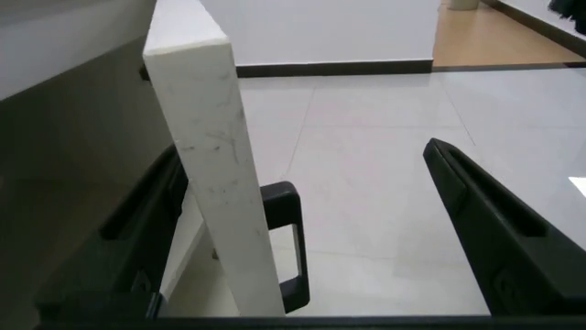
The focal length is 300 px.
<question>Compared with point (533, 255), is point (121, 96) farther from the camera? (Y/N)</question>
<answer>Y</answer>
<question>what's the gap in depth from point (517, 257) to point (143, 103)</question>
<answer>~39.0 cm</answer>
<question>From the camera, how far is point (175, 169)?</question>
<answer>~10.9 cm</answer>
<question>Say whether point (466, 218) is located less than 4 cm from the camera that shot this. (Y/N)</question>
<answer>N</answer>
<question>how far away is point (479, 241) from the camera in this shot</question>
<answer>~9.1 cm</answer>
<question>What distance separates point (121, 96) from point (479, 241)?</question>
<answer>~49.9 cm</answer>
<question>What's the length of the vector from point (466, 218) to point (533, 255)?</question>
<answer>~2.6 cm</answer>
